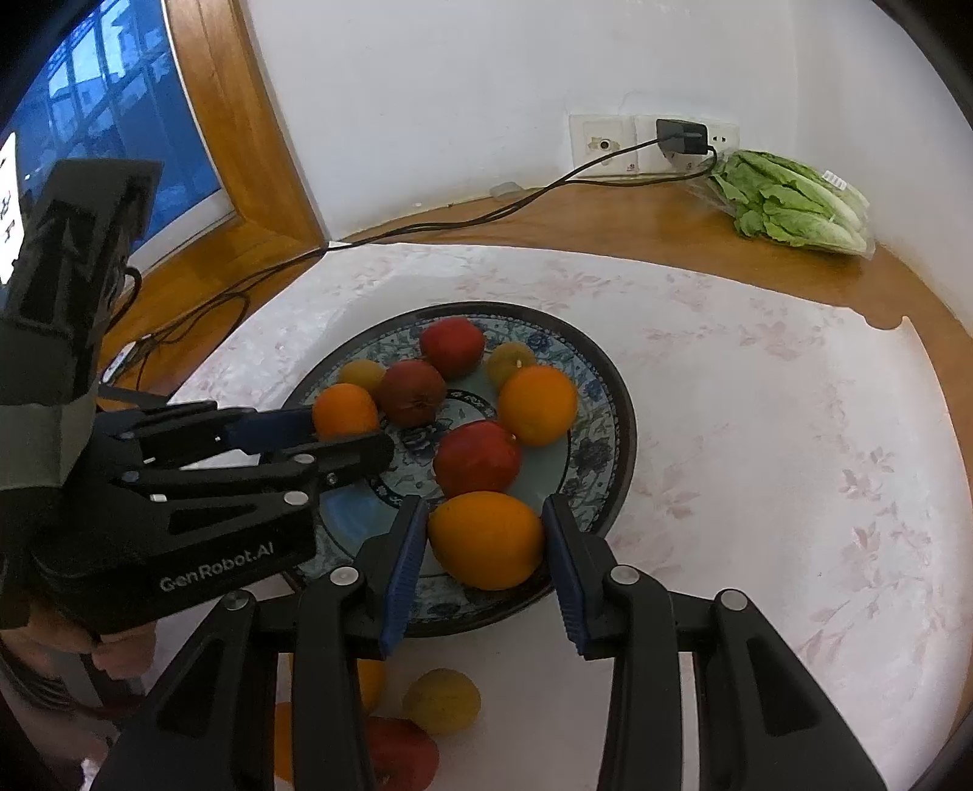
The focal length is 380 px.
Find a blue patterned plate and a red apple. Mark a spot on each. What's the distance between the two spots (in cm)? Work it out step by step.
Blue patterned plate: at (589, 465), depth ≈ 14.3 cm
Red apple: at (478, 457), depth ≈ 12.9 cm
Gap across the image ≈ 4.4 cm
Depth gap = 14.3 − 12.9 = 1.4 cm
Distance = √(gap across the image² + depth gap²) = √(4.4² + 1.4²) = 4.6 cm
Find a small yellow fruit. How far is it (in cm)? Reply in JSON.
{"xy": [441, 701], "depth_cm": 8.7}
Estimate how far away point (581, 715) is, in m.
0.09
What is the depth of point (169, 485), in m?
0.07
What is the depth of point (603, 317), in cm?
21.7
